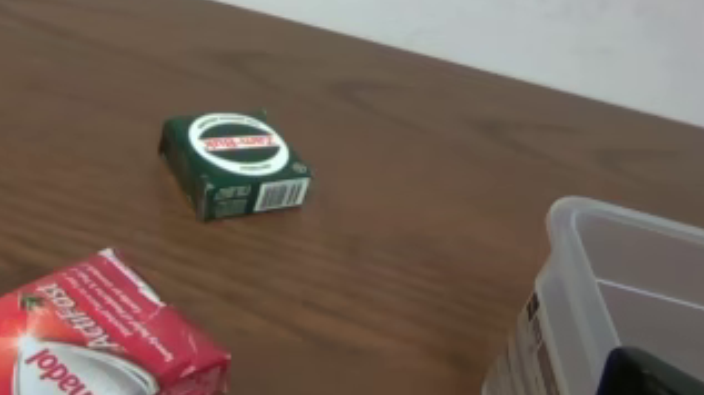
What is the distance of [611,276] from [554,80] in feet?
1.200

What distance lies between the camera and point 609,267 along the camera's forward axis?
1.032 feet

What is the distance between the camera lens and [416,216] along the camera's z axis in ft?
1.434

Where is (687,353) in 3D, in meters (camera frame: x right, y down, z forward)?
(0.136, 0.063, 0.328)

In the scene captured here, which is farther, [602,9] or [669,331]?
[602,9]

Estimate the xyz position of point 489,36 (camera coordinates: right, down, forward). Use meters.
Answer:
(0.113, -0.136, 0.624)

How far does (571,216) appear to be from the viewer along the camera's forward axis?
28.7cm

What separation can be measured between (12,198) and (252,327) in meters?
0.136

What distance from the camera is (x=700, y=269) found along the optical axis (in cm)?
31.8

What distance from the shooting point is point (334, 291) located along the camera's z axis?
0.364 meters

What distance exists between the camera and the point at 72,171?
36.8 centimetres

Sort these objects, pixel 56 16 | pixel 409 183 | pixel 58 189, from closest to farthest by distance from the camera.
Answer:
pixel 58 189 < pixel 409 183 < pixel 56 16

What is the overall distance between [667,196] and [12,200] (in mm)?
447

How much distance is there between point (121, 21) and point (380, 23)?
21.9 cm

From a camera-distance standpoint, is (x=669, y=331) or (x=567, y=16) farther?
(x=567, y=16)

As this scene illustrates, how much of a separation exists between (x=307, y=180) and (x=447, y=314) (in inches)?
3.87

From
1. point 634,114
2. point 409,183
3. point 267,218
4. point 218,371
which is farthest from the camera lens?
point 634,114

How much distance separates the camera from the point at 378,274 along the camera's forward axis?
386mm

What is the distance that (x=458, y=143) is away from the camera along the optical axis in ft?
1.715

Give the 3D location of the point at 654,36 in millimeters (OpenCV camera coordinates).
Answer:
(245, -134, 628)

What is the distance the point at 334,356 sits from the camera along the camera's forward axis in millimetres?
331

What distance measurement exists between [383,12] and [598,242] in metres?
0.354

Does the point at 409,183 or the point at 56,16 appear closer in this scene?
the point at 409,183
